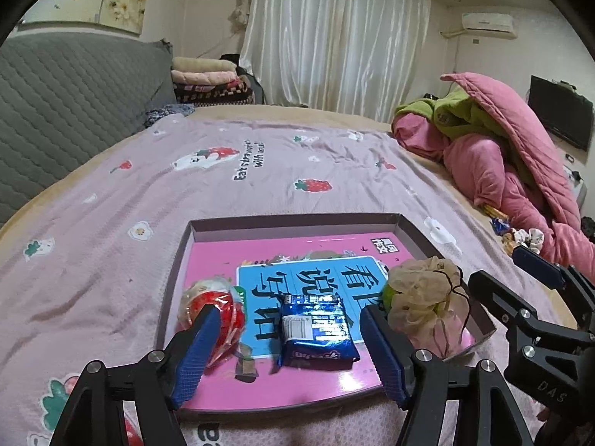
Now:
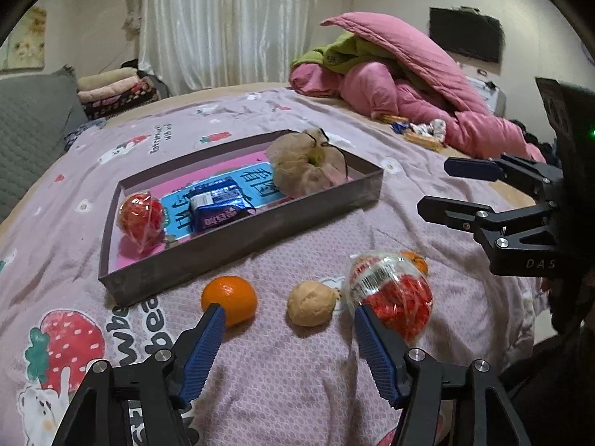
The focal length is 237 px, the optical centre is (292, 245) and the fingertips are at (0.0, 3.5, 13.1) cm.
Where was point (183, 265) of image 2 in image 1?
[257, 415]
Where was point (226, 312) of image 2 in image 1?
out of view
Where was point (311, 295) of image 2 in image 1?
out of view
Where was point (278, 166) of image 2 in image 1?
[402, 311]
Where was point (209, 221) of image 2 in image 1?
[301, 355]
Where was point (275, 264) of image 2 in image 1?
[360, 432]
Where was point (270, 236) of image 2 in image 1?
[365, 397]
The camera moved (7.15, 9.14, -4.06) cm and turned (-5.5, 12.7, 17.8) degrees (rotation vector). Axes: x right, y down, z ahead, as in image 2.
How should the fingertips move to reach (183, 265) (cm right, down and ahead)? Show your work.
Same point in image 1: (257, 415)
Lens distortion: too large to triangulate
Depth ≈ 17.3 cm
Right of the camera ≈ -8.7 cm
Down from the camera ≈ 1.6 cm
Offset = (right, down, depth) - fingertips = (-8.7, 1.6, 17.3) - (0.0, 3.5, 13.1) = (-8.7, -1.9, 4.2) cm
Would the fingertips close on that exact spot? no
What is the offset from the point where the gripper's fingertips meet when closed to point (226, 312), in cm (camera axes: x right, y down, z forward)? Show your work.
Same point in image 1: out of view, so can't triangulate
Depth ≈ 14.4 cm
Right of the camera ≈ -4.2 cm
Down from the camera ≈ 4.3 cm
Offset = (right, down, depth) - fingertips = (-4.2, 4.3, 14.4) - (0.0, 3.5, 13.1) = (-4.2, 0.8, 1.3) cm
Would the fingertips close on that exact spot? maybe
